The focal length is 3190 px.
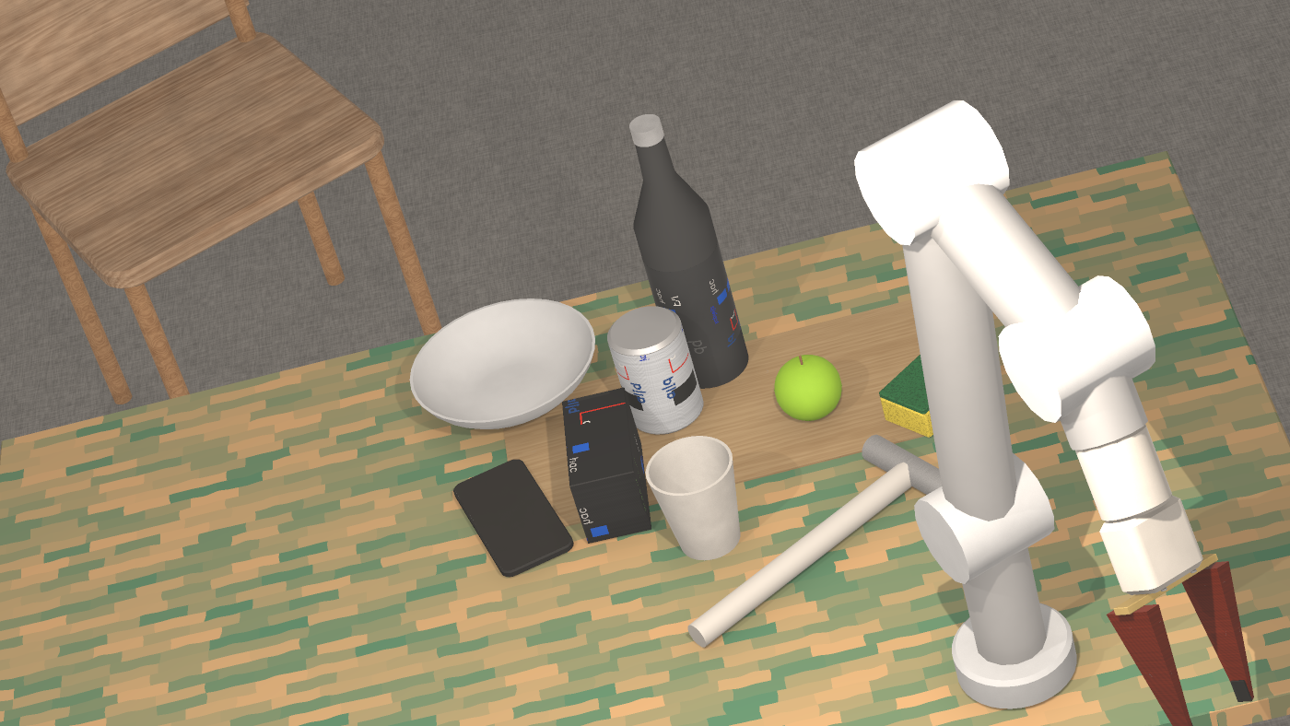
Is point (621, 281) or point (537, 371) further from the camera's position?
point (621, 281)

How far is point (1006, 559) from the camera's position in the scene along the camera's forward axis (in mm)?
2676

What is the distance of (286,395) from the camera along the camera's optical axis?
10.971ft

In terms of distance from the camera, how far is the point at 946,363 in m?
2.519

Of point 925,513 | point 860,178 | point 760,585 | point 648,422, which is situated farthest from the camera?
point 648,422

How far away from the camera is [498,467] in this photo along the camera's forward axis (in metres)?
3.156

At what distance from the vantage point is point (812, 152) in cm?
494.2

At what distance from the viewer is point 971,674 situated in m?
2.753

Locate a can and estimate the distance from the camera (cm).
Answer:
[655,369], 309.4 cm

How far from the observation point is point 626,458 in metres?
3.016

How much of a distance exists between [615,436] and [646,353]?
0.302 ft

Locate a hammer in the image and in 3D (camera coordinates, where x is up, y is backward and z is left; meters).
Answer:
[822, 535], at (-0.160, -2.949, -0.164)

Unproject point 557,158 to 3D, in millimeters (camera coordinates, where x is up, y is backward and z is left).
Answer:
(327, -5091, 140)

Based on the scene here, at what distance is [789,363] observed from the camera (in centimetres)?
309.7

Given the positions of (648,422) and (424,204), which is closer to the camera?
(648,422)

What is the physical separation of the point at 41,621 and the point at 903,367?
88.7 centimetres

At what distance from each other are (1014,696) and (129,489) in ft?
3.336

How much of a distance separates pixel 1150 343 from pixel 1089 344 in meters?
0.051

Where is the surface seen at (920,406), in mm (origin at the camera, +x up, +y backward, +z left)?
(-42, -3036, -262)
